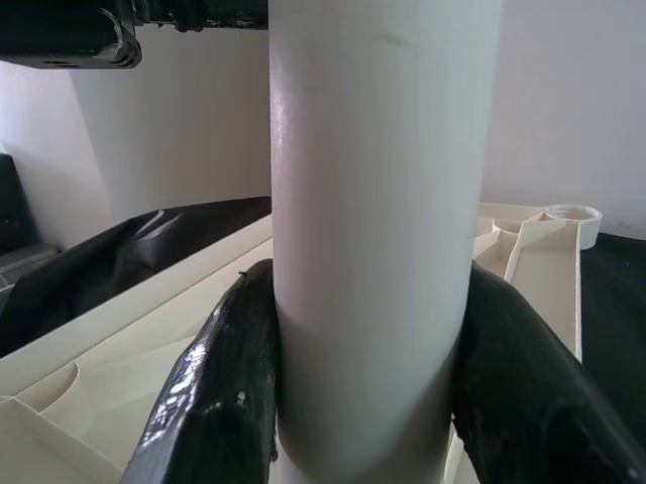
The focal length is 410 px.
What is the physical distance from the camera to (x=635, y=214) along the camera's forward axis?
0.40 meters

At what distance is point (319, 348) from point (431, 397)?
2.1cm

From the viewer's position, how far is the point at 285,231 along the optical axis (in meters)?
0.07

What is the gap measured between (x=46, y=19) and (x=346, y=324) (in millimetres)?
80

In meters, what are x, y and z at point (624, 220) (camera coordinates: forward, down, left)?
(0.404, -0.018, -0.300)

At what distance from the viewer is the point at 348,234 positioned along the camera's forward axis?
61 millimetres

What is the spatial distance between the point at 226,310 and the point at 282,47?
0.04 m

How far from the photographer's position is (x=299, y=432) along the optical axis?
0.07 metres

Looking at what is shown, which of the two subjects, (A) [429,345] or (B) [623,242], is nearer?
(A) [429,345]

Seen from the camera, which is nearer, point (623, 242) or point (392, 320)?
point (392, 320)

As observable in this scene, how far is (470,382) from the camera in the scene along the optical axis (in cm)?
6.4

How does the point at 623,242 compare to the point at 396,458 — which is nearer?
the point at 396,458

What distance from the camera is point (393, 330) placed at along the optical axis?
0.207 feet

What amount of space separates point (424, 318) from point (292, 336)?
2.2 centimetres

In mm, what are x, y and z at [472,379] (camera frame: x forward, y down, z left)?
(64, 22, -23)

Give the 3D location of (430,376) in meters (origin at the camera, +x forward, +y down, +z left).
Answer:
(0.067, 0.023, -0.018)

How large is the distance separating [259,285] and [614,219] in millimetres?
453

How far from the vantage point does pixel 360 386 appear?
6.5 cm

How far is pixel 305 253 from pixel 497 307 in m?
0.03

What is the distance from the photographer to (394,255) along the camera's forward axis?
2.39 inches

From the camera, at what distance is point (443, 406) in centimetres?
7.1
